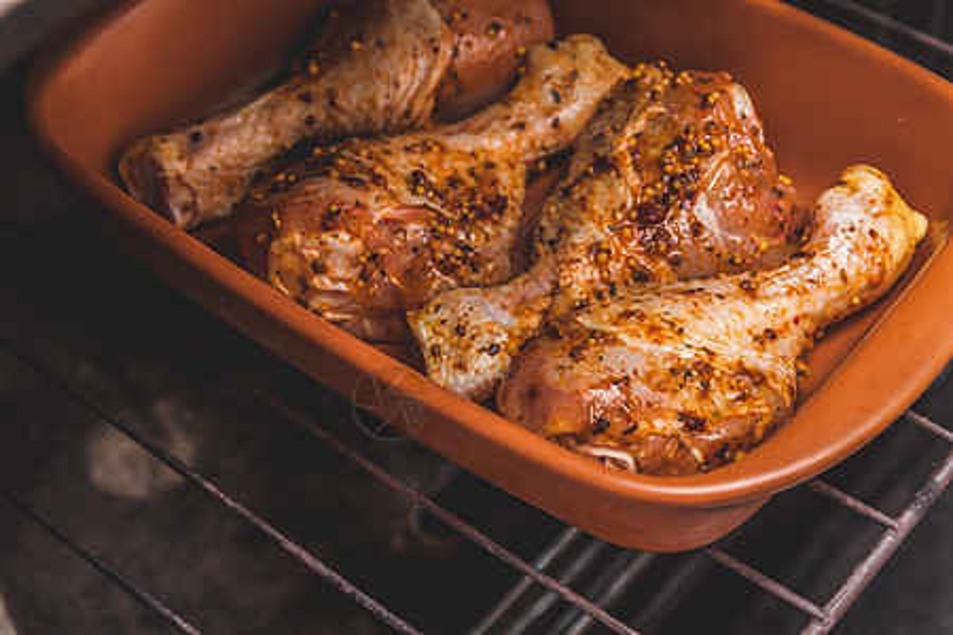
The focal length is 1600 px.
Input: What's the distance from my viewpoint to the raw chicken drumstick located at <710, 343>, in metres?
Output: 0.462 metres
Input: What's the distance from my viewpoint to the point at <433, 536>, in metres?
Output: 0.552 metres
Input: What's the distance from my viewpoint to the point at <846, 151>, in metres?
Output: 0.542 metres
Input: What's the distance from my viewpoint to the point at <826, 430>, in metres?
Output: 0.423 metres
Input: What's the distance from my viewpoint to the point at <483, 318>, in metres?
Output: 0.484 metres
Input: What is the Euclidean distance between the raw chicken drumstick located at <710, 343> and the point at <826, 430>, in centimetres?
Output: 5.2 centimetres
